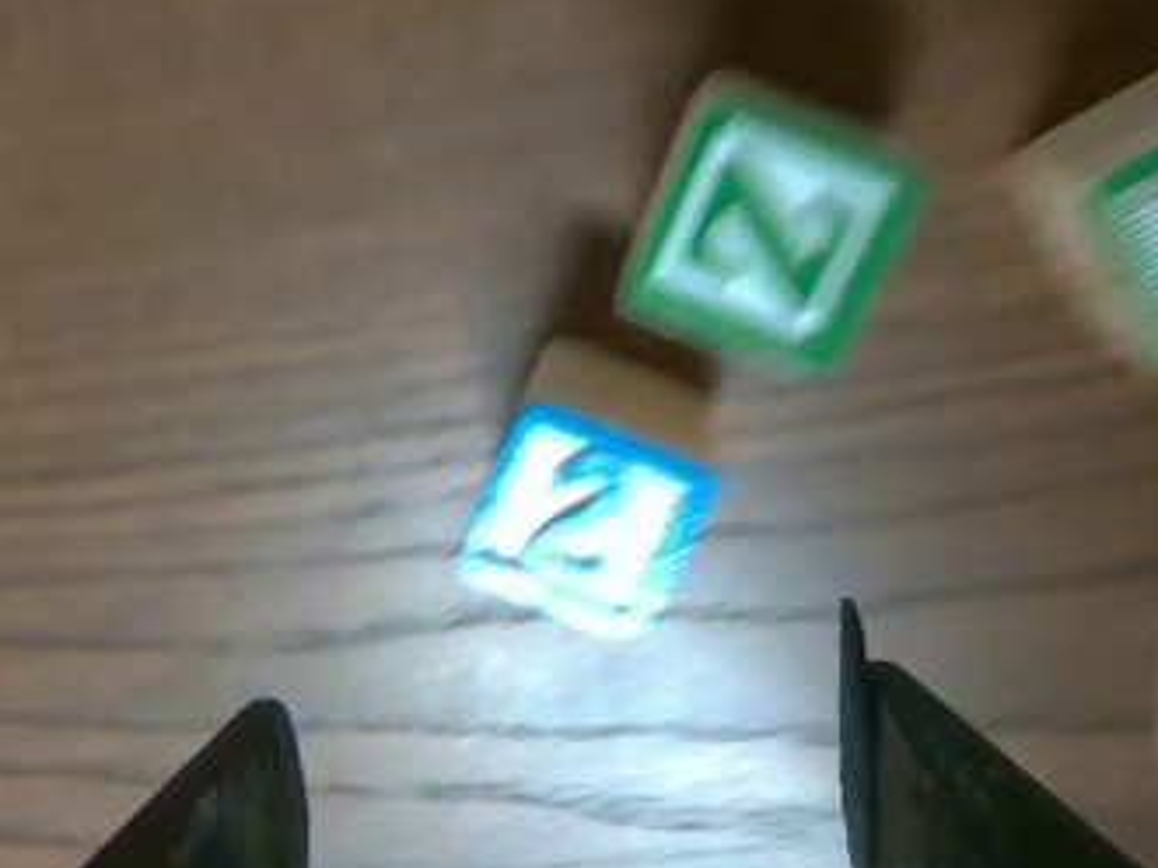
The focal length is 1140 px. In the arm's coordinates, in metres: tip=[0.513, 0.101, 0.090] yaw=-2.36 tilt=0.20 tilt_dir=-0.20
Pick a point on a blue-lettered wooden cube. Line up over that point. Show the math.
Blue-lettered wooden cube: pixel (589, 526)
Spot straight below the gripper: (596, 487)
Error right in the picture: about -0.001 m
Error up in the picture: about -0.006 m
Picture right, in the arm's axes = (cos(yaw), sin(yaw)) = (cos(-2.36), sin(-2.36)) = (-0.710, -0.704)
Picture up, in the arm's axes = (-sin(yaw), cos(yaw)) = (0.704, -0.710)
Move = error right * picture right + error up * picture up = -0.001 * (-0.710, -0.704) + (-0.006) * (0.704, -0.710) = (-0.004, 0.005) m
New position = tip + move = (0.513, 0.101) + (-0.004, 0.005) = (0.509, 0.106) m
Length of the move = sqrt((-0.004)^2 + 0.005^2) = 0.006 m
Lined up before the move (within 0.02 m)? 0.006 < 0.02, so yes
